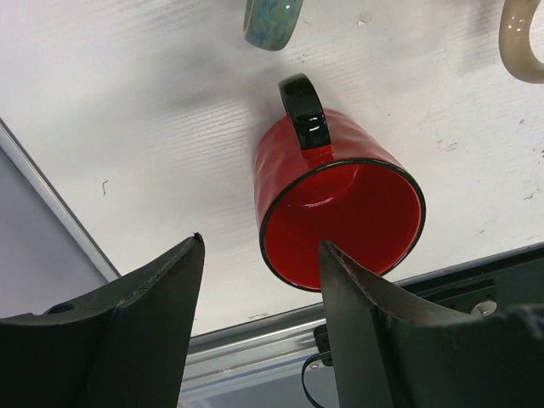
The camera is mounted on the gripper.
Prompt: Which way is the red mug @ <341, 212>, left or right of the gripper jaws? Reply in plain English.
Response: Measured against the claw, the red mug @ <341, 212> lies right.

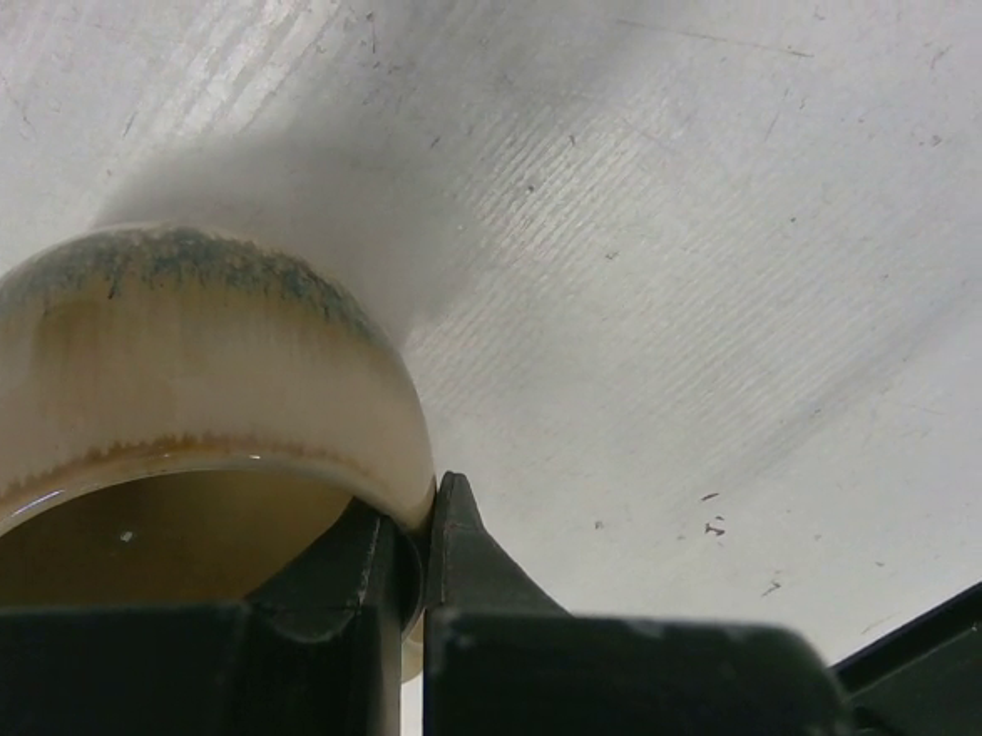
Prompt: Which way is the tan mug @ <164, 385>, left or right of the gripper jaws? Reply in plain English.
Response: Measured against the claw, the tan mug @ <164, 385> lies left.

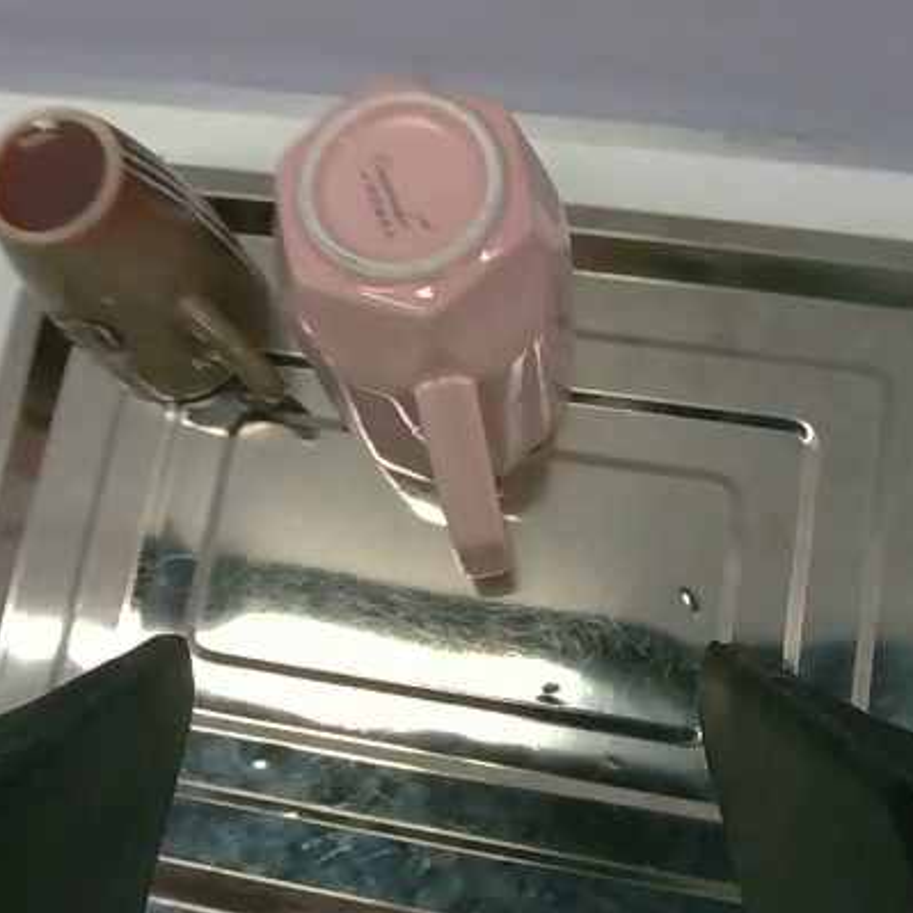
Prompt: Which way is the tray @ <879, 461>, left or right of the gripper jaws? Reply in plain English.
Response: Measured against the claw, the tray @ <879, 461> lies right.

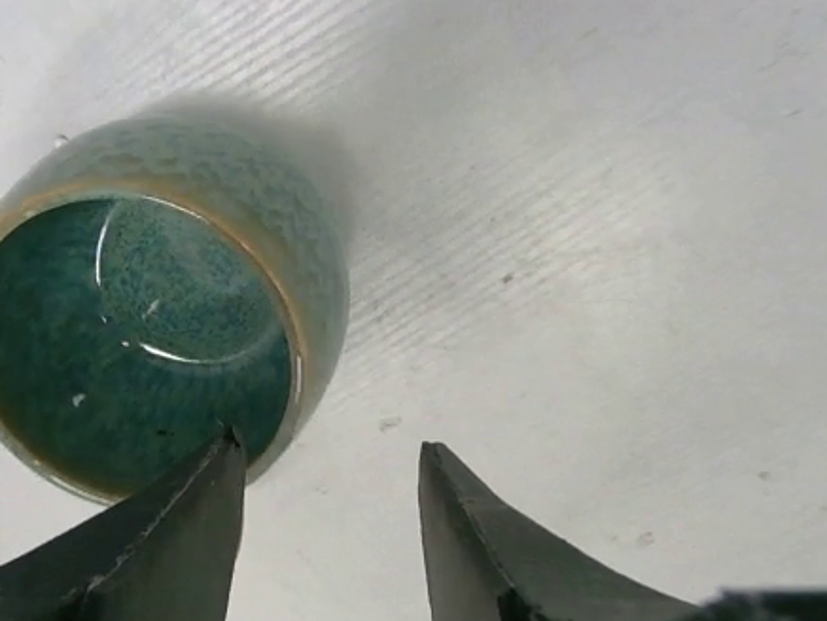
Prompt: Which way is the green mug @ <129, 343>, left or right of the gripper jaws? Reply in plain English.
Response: Measured against the claw, the green mug @ <129, 343> lies left.

